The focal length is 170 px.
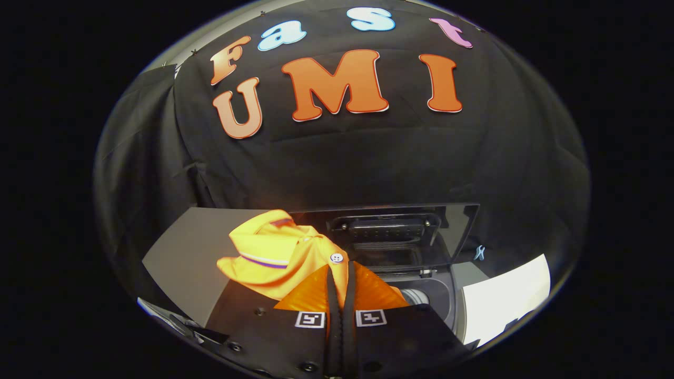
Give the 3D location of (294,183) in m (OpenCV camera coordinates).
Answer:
(-0.225, -0.047, 0.790)

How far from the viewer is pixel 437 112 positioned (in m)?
0.522

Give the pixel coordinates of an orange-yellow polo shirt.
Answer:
[279,252]

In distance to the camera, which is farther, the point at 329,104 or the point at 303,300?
the point at 329,104

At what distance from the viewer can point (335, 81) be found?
0.508m

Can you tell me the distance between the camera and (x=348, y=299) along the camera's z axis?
0.083m

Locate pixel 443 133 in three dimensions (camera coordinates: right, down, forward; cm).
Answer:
(41.6, -27.7, 56.1)

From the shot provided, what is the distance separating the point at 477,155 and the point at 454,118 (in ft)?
0.728

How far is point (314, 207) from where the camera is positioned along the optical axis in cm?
84.6

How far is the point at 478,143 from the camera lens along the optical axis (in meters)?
0.538

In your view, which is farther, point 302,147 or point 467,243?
point 467,243

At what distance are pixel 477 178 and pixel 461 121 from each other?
12.69 inches

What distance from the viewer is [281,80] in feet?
1.662

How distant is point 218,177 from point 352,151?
807 millimetres

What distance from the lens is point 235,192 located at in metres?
0.886

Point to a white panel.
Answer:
[505,299]

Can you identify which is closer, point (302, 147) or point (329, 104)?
point (329, 104)

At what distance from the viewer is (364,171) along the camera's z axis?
0.704 m

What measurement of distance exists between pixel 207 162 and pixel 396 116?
3.358ft
